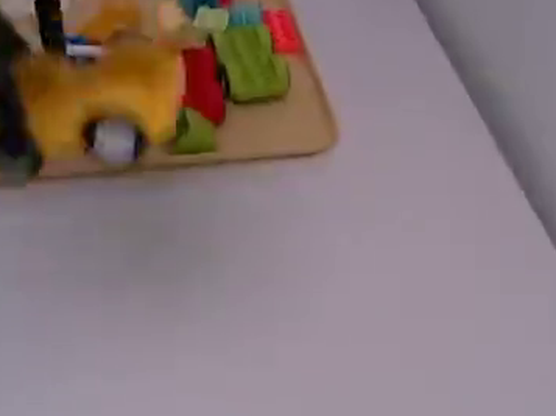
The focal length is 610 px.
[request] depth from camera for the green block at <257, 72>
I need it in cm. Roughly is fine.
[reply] It's roughly 56 cm from the lens.
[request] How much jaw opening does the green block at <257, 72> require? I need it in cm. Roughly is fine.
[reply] 5 cm, roughly.
